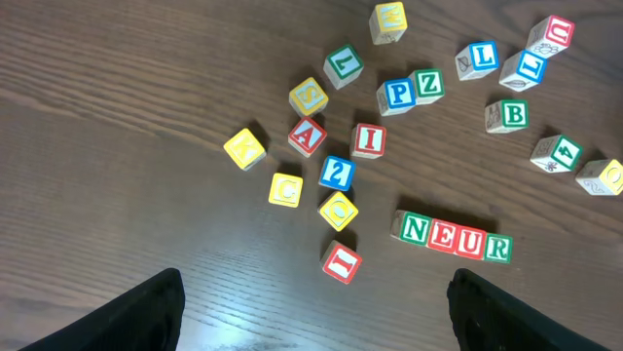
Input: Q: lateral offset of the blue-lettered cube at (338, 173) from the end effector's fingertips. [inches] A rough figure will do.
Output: right by 1 in
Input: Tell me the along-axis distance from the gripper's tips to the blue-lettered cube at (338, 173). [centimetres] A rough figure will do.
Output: 22 cm
